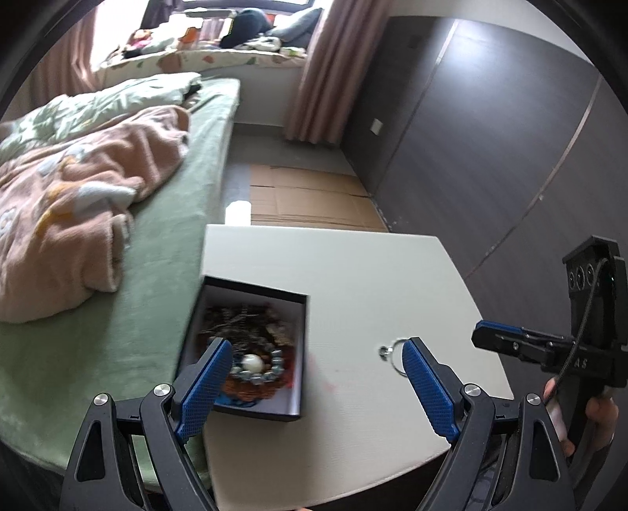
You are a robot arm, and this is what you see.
1. How far into the scene is the counter at (353, 275), counting from the camera?
33.9 centimeters
2. how far away is the green-covered bed at (165, 244) from the camera in this shot
28.3 centimeters
3. The black open jewelry box at (251, 349) closer than the spot at (161, 238)?
yes
4. Find the distance between the spot at (316, 81) and the camera.
114.6 centimeters
5. Does the spot at (191, 124) fall at a range of less than 100 centimeters from the camera?
yes
6. How far off is the spot at (382, 176) from whoever took this picture?
121.2 centimeters
7. camera to the spot at (303, 268) distance pls
32.3 centimeters
8. how far away is the spot at (241, 76) from the camera in this shot
111.9 centimeters
